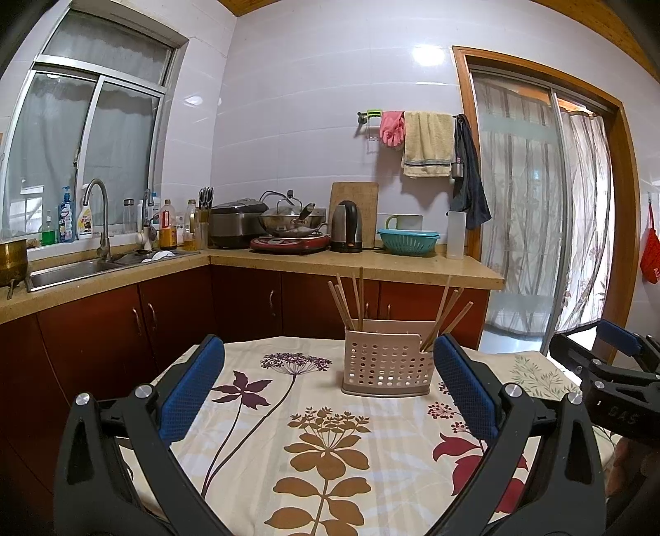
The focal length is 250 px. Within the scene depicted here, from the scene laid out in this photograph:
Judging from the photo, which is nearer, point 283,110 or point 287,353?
point 287,353

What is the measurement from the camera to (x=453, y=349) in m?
0.096

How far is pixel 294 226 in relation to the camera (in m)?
1.089

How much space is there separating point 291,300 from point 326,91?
4.134ft

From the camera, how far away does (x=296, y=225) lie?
1091 millimetres

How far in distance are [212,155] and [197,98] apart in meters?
0.475

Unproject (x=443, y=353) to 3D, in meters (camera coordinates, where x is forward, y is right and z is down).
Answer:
(0.102, 0.052, 0.039)

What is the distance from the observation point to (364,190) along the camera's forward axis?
130.9cm

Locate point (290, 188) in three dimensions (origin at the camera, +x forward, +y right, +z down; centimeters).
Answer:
(146.7, -23.6, -46.9)

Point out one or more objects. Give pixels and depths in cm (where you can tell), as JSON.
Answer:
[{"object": "beige perforated utensil holder", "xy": [388, 363], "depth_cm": 44.3}, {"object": "sink", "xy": [74, 268]}, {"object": "counter", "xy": [355, 264]}, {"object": "floral tablecloth", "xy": [326, 445], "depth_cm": 33.1}]

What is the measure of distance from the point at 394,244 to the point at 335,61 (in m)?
1.243

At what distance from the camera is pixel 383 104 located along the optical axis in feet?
3.970

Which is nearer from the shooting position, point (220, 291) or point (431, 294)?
point (431, 294)

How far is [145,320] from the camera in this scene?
0.703 m

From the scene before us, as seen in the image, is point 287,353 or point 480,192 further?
point 480,192

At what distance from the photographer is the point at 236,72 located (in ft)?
4.783

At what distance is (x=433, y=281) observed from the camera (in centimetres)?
74.4

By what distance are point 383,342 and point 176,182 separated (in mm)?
1587
